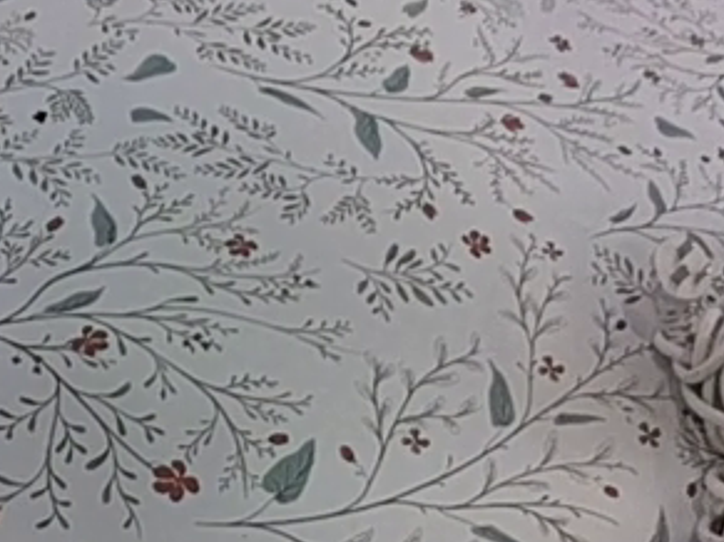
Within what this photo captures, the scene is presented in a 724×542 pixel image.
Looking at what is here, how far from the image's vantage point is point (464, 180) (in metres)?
0.479

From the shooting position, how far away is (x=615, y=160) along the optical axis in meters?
0.526

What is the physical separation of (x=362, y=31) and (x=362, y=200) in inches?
5.67

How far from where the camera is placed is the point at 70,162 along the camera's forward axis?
41.8 cm

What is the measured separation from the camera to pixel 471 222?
462 millimetres

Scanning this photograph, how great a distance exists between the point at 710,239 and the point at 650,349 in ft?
0.356

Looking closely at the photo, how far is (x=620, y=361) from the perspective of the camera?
436mm

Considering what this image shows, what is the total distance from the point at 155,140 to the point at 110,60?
0.226 ft

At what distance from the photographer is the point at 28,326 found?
1.183 ft

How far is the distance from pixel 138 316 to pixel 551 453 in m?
0.205

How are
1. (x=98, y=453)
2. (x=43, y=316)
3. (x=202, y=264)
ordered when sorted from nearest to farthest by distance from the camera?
(x=98, y=453), (x=43, y=316), (x=202, y=264)

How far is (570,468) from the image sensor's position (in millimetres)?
391

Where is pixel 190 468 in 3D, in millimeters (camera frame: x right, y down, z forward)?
(-71, 83, 344)

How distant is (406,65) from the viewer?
526 mm

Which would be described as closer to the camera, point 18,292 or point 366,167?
point 18,292

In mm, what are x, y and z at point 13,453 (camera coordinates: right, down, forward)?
(-144, 76, 326)

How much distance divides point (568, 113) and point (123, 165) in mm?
288

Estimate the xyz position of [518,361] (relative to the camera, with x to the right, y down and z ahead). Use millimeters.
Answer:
(79, 45, 418)

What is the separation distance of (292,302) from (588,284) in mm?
169

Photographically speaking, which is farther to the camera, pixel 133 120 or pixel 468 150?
pixel 468 150

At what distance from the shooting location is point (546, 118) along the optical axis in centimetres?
53.1

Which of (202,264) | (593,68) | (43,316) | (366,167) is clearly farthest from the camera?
(593,68)
